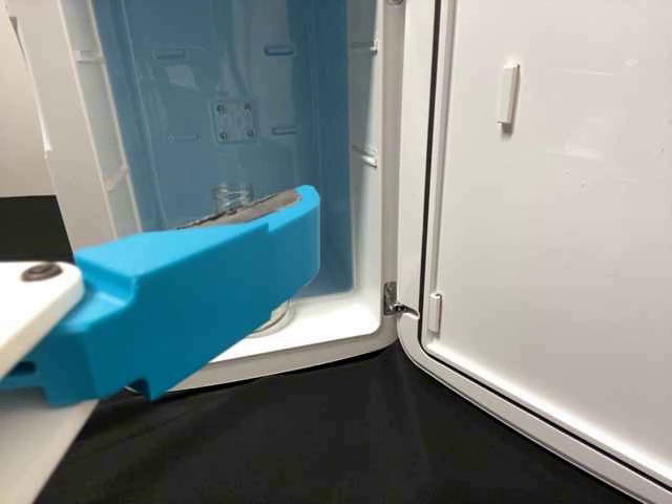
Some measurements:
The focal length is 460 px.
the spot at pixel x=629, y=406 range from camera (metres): 0.277
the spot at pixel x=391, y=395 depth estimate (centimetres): 38.7
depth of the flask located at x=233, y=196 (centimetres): 39.4
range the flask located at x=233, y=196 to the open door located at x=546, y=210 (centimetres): 24.4
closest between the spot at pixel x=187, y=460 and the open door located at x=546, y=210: open door located at x=546, y=210
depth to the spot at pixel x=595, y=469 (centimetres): 30.3
